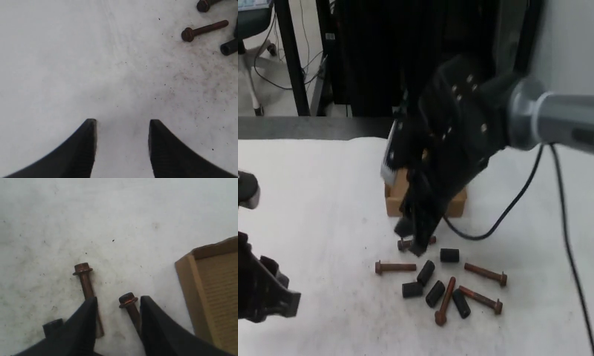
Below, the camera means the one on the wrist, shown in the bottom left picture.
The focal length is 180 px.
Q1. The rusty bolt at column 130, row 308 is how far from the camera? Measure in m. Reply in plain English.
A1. Looking through the camera, the rusty bolt at column 130, row 308 is about 0.176 m away.

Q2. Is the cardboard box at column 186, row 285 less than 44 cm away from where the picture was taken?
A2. yep

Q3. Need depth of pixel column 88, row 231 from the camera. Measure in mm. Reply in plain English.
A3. The depth of pixel column 88, row 231 is 205 mm.

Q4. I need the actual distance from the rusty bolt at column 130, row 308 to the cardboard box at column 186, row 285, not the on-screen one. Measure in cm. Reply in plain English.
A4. The real-world distance between the rusty bolt at column 130, row 308 and the cardboard box at column 186, row 285 is approximately 6.1 cm.

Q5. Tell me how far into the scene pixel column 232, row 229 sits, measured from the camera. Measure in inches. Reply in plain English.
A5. Measured from the camera, pixel column 232, row 229 is 8.6 in away.

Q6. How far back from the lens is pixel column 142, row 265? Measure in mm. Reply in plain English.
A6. Pixel column 142, row 265 has a depth from the camera of 200 mm.

